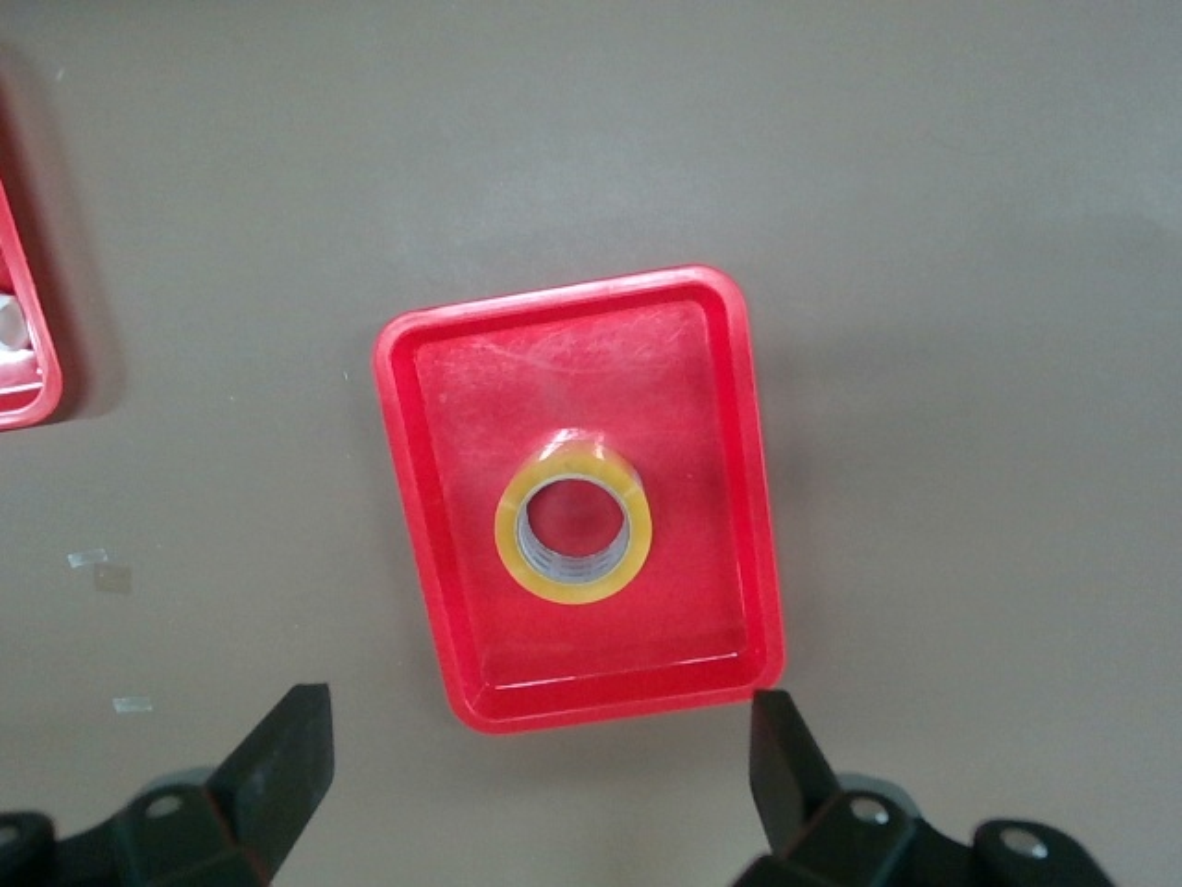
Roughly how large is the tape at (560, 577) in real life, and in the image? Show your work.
Real size ≈ 11.6 cm
Opposite edges: (518, 582), (632, 468)
Size in pixels = sqrt((632 - 518)^2 + (582 - 468)^2) = 161 px
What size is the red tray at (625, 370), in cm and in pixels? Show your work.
Real size ≈ 32.9 cm
Opposite edges: (552, 290), (615, 716)
Size in pixels = sqrt((615 - 552)^2 + (716 - 290)^2) = 431 px
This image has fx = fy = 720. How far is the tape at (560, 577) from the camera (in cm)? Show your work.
Distance from the camera = focal length * real size / size in pixels = 720 * 11.6 / 161 = 51.9 cm
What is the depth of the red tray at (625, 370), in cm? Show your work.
Distance from the camera = focal length * real size / size in pixels = 720 * 32.9 / 431 = 55.0 cm
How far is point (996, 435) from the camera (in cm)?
53.8
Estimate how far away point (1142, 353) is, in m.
0.524
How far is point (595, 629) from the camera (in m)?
0.575
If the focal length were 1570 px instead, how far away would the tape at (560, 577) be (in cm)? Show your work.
Distance from the camera = focal length * real size / size in pixels = 1570 * 11.6 / 161 = 113.1 cm
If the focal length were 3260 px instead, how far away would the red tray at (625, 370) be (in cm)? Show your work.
Distance from the camera = focal length * real size / size in pixels = 3260 * 32.9 / 431 = 248.8 cm
